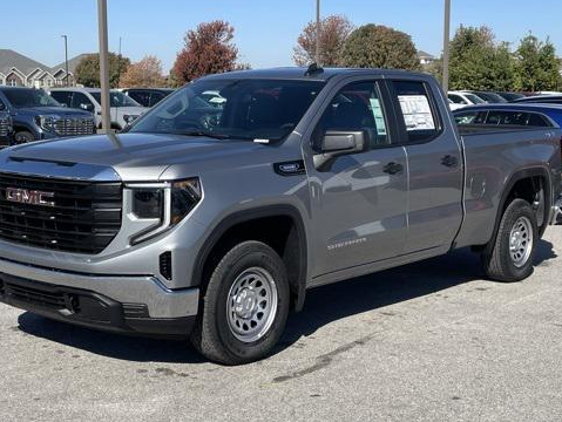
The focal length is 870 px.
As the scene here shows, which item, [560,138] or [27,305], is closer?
[27,305]

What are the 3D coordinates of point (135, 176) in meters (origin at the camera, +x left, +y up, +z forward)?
(0.83, 0.20, 4.98)

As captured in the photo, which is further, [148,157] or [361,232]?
[361,232]

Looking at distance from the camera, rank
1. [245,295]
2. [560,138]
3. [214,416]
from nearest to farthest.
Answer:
[214,416], [245,295], [560,138]

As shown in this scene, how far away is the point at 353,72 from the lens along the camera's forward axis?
650 centimetres

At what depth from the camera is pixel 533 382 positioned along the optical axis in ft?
17.3

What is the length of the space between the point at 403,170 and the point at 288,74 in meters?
1.14

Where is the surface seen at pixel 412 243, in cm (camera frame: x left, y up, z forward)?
(-102, -25, 674)

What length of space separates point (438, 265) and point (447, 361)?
11.4 ft

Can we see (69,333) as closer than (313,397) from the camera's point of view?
No

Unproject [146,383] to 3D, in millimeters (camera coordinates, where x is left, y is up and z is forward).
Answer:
(806, -1033, 5162)

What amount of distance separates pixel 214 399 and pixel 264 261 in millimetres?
987

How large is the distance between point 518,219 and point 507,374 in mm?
3012

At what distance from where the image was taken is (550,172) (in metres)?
8.50

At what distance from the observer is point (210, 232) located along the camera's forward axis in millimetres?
5087

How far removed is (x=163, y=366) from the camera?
5503 millimetres

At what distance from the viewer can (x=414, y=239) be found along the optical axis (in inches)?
266

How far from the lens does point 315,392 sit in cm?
504

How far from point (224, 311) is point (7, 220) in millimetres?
1550

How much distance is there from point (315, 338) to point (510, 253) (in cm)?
273

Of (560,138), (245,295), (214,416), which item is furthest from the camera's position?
(560,138)

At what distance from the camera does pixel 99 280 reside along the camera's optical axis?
499 centimetres

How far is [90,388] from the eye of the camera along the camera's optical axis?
16.6 ft
